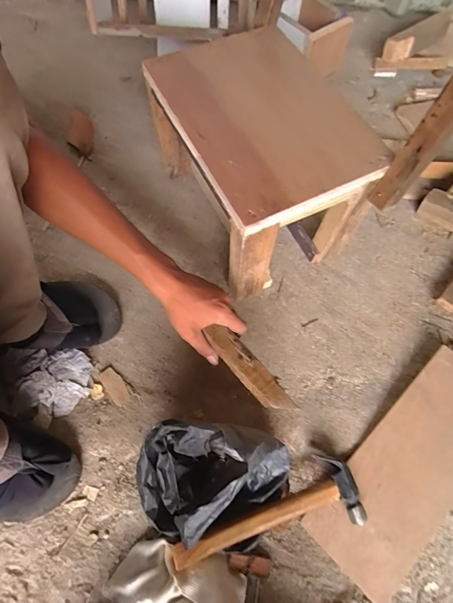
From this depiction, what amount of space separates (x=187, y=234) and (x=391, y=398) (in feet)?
1.459

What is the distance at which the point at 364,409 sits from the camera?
507 millimetres

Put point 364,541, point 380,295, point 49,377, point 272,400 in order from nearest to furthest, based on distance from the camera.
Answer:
point 272,400, point 364,541, point 49,377, point 380,295

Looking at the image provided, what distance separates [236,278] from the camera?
0.495 meters

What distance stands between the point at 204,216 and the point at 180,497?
46.2 cm

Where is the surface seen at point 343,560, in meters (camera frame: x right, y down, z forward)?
(0.154, 0.342, 0.438)

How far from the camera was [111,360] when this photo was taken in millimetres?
527

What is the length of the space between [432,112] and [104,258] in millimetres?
515

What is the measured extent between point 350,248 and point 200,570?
0.542 metres

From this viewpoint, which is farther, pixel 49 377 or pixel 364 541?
pixel 49 377

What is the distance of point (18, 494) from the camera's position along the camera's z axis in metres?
0.436

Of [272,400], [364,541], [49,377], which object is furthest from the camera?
[49,377]

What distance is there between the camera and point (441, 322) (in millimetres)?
563

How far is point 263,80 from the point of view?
48.1 centimetres

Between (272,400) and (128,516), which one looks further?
(128,516)

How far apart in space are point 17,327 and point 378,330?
544mm

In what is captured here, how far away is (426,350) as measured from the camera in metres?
0.541

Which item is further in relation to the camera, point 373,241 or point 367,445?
point 373,241

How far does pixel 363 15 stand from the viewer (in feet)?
3.000

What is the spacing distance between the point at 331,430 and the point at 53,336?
43.4cm

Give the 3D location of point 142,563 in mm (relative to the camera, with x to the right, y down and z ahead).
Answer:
(-108, 335, 425)

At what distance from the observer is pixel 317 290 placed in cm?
58.3

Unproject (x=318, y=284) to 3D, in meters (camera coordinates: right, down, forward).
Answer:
(0.162, -0.029, 0.586)
